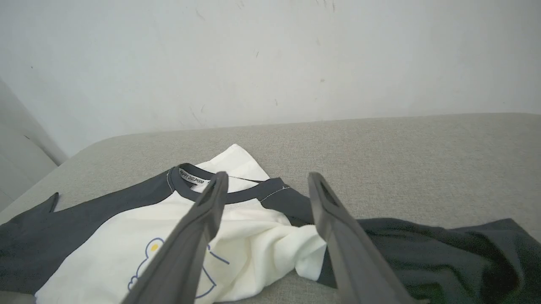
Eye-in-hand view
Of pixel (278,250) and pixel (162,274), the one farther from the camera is pixel (278,250).
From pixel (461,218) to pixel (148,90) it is 74.4cm.
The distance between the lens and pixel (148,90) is 62.6cm.
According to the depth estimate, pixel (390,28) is 42.8cm from the camera.
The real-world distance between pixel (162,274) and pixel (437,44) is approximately 59.9cm.
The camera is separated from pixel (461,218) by 20.0cm.
